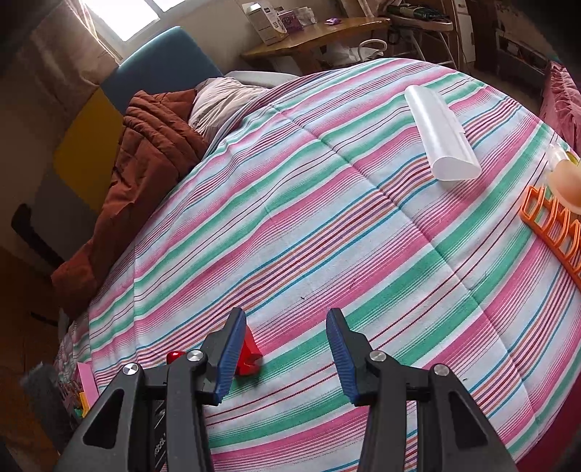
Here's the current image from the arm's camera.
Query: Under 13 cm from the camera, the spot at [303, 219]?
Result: no
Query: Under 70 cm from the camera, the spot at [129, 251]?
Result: yes
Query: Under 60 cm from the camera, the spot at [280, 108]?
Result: yes
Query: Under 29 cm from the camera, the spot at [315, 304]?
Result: yes
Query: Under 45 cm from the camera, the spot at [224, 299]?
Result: yes
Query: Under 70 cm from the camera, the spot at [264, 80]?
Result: yes
